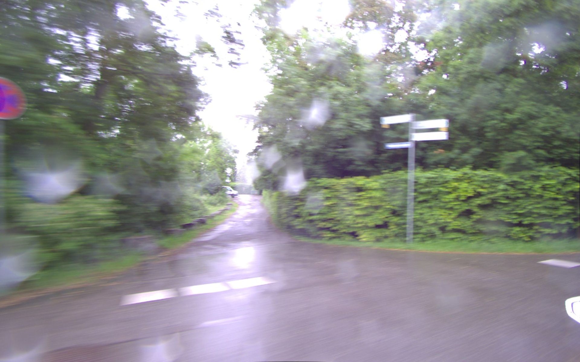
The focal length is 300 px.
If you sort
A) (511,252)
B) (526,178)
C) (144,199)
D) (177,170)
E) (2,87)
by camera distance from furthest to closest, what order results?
1. (177,170)
2. (144,199)
3. (526,178)
4. (511,252)
5. (2,87)

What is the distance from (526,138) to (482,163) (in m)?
1.53

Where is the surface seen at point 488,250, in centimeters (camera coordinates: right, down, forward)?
(481, 158, 727)

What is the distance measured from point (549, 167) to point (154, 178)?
1388 cm

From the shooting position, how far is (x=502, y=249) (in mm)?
7268

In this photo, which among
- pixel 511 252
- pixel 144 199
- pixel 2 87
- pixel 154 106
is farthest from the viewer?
pixel 144 199

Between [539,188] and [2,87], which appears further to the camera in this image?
[539,188]

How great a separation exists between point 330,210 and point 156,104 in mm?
6489

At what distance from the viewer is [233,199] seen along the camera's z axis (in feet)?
154

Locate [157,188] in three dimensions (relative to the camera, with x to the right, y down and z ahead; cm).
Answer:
(-642, 24, 1413)

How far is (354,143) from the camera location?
10.7 metres

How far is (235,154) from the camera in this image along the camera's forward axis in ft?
155

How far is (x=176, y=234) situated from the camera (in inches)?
430

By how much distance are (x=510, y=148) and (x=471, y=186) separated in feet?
6.74

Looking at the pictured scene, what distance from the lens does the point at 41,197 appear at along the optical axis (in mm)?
5418

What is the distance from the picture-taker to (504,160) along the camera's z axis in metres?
8.03

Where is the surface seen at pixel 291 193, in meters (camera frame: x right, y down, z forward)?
(-0.02, 0.41, 11.99)

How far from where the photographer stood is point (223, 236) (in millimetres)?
12085

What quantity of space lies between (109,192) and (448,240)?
1078 centimetres

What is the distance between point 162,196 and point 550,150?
13.8 meters

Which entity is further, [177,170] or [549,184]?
[177,170]

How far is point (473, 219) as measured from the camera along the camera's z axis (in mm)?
9157

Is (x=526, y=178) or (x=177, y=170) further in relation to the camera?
(x=177, y=170)
